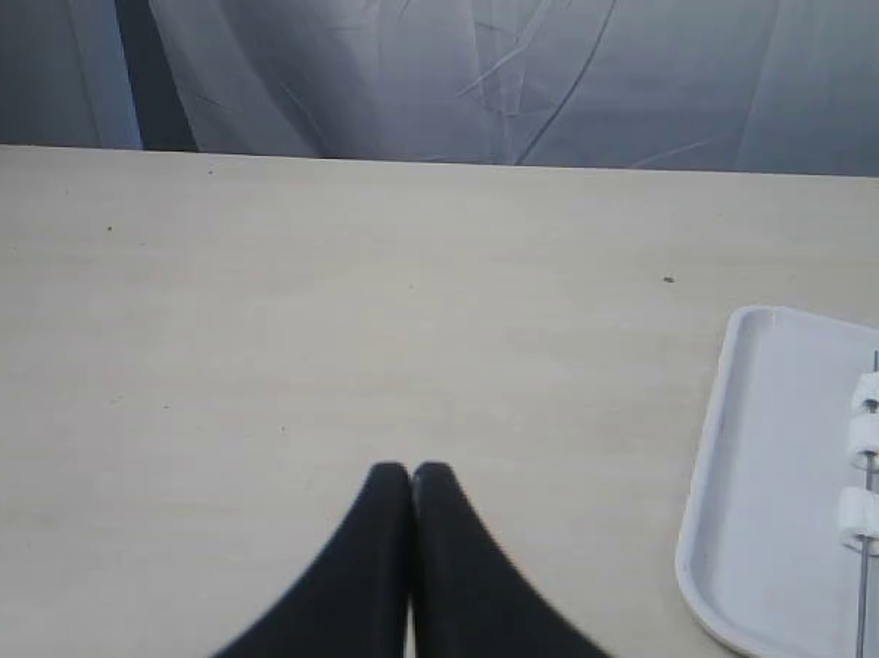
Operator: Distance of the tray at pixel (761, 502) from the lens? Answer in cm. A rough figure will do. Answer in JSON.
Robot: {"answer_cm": 34}
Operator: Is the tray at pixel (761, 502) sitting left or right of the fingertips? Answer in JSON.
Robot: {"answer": "right"}
